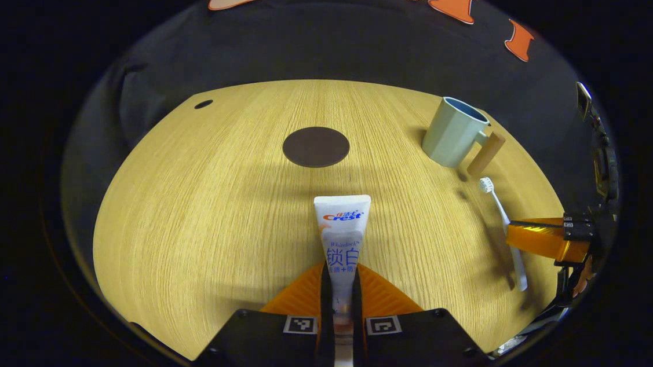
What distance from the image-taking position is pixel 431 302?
123 millimetres

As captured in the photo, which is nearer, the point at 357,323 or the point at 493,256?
the point at 357,323

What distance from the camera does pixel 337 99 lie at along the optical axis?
374 mm

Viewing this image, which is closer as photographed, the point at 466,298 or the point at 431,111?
the point at 466,298

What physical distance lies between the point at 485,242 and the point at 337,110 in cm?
35.6

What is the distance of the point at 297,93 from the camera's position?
391mm

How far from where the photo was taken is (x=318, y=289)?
98 mm

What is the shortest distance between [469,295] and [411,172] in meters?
0.197

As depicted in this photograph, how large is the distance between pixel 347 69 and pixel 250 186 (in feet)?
1.562

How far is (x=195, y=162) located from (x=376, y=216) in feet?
0.897

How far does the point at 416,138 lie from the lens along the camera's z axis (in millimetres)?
290

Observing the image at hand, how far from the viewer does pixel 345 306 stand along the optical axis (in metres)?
0.088

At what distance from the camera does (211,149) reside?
255 mm

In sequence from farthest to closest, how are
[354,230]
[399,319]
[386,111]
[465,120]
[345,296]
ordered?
[386,111]
[465,120]
[354,230]
[345,296]
[399,319]

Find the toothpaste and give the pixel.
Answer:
(341, 233)

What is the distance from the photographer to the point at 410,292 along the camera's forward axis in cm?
13.3

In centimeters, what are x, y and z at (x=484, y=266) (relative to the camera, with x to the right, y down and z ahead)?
(19.0, 11.3, 14.0)

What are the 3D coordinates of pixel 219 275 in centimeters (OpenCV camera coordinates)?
(-10.9, 10.0, 14.0)
